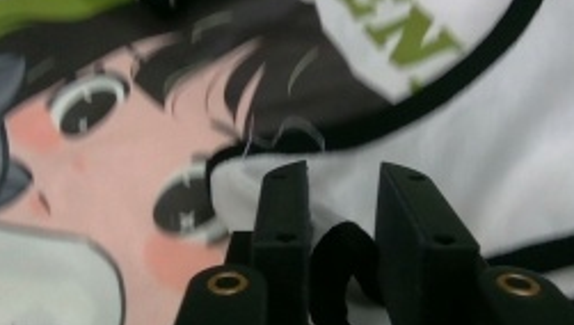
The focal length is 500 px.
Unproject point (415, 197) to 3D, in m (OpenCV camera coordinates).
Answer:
(0.023, 0.006, 0.088)

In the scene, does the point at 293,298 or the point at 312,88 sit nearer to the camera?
the point at 293,298

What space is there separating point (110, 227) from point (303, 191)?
2.43 inches

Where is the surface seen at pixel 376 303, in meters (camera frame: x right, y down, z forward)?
(0.018, 0.029, 0.100)

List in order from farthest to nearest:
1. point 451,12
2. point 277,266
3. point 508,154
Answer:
point 451,12 → point 508,154 → point 277,266

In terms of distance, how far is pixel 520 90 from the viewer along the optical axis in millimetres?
152

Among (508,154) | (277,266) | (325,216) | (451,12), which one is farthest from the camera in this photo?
(451,12)

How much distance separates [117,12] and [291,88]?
65 millimetres

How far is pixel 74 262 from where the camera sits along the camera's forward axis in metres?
0.123

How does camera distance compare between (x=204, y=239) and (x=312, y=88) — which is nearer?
(x=204, y=239)

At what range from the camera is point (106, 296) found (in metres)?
0.119

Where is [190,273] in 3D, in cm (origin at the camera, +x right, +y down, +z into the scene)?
(-2.4, 2.7, 12.2)

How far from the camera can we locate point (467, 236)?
0.075m

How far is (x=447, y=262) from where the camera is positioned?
0.072 meters

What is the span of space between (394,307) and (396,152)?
0.203 feet

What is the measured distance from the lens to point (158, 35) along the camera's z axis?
0.160 metres

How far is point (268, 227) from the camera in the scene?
78 millimetres

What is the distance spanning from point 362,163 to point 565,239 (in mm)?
57

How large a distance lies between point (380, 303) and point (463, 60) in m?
0.091

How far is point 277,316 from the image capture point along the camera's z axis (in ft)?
0.242

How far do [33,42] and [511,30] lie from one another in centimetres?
15.4

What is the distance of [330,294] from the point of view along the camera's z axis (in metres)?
0.098

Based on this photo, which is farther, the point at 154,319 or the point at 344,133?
the point at 344,133
